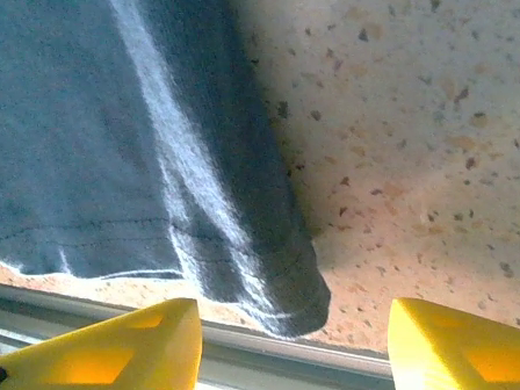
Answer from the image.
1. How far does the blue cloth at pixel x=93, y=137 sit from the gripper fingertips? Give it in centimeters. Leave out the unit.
7.3
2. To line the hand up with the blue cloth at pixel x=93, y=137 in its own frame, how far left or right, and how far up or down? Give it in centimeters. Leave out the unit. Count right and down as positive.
[-5.4, -2.1]
